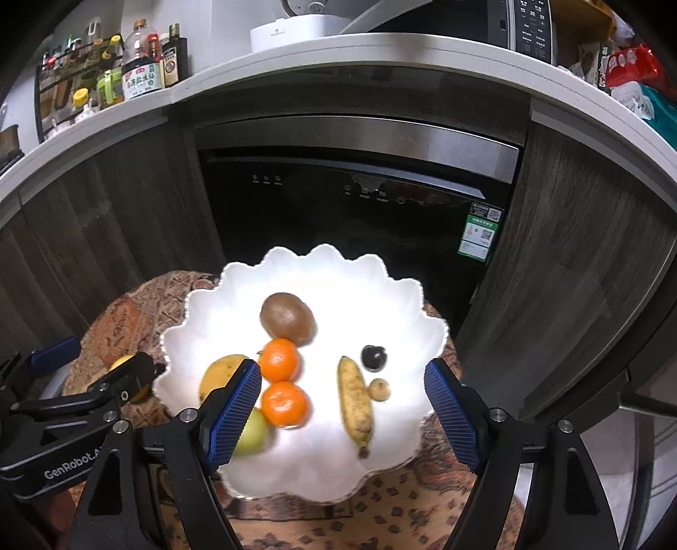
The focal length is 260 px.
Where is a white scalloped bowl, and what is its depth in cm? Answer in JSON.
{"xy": [358, 306], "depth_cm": 31.4}
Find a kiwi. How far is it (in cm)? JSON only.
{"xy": [287, 317], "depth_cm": 26.8}
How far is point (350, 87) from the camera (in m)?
0.266
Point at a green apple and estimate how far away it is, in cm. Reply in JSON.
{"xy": [252, 440], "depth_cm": 18.3}
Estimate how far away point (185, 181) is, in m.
0.498
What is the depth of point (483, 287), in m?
0.372
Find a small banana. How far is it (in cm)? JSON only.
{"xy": [356, 403], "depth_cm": 21.8}
